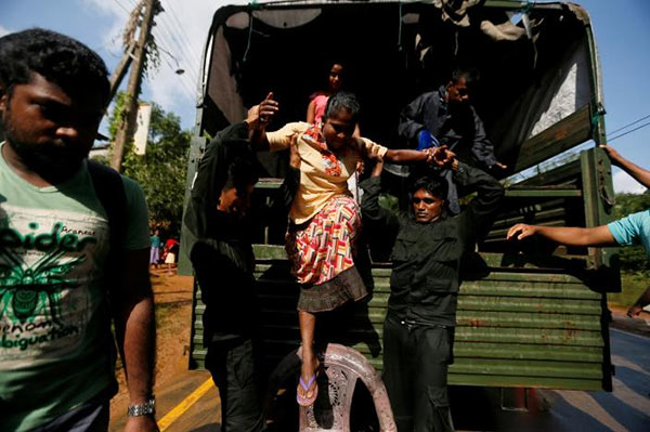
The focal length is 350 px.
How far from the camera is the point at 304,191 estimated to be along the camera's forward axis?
238 centimetres

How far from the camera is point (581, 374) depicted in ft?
8.00

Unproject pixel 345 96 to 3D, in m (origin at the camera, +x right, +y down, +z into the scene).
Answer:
(0.13, -0.75, 2.21)

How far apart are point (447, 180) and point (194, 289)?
2.22 metres

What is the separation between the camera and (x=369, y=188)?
8.34 ft

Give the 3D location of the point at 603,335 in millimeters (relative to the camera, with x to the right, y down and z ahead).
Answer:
(1940, 829, 2439)

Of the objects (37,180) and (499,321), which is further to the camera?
(499,321)

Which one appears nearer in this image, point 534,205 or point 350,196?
point 350,196

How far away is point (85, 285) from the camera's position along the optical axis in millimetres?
1149

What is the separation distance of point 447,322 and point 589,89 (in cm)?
216

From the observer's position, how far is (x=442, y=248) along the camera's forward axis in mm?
2408

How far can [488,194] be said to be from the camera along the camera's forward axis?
7.82ft

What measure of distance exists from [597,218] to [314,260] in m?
2.01

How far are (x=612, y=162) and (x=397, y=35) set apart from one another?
2185 mm

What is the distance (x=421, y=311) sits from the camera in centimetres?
232

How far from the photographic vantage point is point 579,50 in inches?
115

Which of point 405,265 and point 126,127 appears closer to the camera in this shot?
point 405,265

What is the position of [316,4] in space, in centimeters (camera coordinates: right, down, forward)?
(-7, -174, 288)

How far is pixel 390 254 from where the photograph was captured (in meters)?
2.69

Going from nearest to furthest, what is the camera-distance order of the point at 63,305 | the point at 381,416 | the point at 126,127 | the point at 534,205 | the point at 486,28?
1. the point at 63,305
2. the point at 381,416
3. the point at 486,28
4. the point at 534,205
5. the point at 126,127

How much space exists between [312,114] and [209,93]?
3.20 feet

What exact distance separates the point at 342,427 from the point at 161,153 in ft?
87.3

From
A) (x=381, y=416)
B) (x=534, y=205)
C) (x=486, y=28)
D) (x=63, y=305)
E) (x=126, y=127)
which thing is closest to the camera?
(x=63, y=305)
